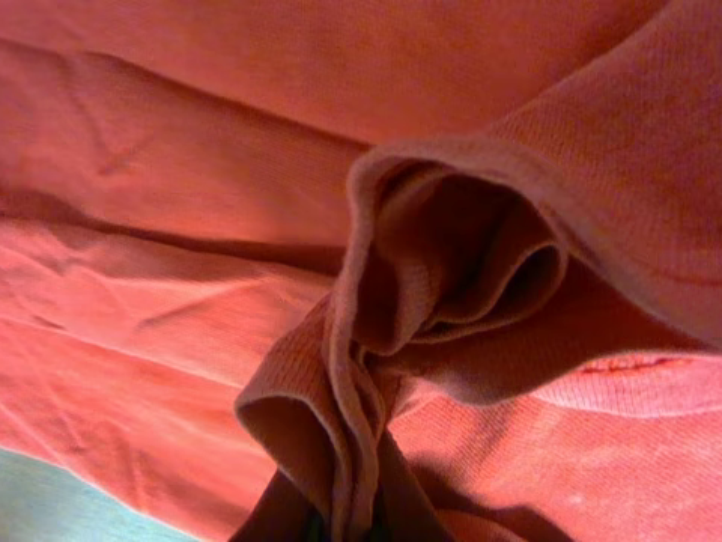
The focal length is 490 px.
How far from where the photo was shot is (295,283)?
12.5 centimetres

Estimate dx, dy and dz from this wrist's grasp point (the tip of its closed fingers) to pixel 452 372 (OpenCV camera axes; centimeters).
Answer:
(2.3, -1.3, 1.1)

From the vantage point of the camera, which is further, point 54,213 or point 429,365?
point 54,213

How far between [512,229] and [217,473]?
143 mm

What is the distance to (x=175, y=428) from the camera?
17.4cm

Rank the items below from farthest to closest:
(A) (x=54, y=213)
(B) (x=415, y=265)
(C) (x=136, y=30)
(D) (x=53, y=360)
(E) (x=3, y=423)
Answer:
(E) (x=3, y=423) > (D) (x=53, y=360) > (A) (x=54, y=213) > (C) (x=136, y=30) > (B) (x=415, y=265)

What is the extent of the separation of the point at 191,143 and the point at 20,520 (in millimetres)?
257

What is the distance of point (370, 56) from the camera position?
10.4 centimetres

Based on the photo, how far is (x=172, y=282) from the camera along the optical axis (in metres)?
0.13

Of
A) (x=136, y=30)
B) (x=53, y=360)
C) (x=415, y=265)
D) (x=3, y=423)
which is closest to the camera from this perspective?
(x=415, y=265)

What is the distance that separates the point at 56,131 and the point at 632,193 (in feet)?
0.48

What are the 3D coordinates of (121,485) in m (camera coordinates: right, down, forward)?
(-0.094, 0.084, 0.186)

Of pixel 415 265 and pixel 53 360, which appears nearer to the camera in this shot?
pixel 415 265

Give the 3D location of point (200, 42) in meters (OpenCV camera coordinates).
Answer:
(-0.038, -0.054, 0.113)

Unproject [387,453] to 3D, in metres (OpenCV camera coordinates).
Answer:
(0.004, 0.029, 0.079)

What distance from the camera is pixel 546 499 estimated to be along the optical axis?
13.5cm

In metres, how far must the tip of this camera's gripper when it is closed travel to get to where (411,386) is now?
0.02

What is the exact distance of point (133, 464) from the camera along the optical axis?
0.603 feet

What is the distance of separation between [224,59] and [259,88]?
0.01m

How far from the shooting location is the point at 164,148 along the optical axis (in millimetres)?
127

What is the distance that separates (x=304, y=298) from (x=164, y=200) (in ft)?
0.16

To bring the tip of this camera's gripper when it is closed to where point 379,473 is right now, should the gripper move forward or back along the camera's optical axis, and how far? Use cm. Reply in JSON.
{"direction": "back", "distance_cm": 2.4}

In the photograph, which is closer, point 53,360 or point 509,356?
point 509,356

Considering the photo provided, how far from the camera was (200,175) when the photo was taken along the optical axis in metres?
0.13

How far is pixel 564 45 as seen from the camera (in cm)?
9.4

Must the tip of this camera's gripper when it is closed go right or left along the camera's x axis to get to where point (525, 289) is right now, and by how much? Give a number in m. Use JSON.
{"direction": "right", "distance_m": 0.037}
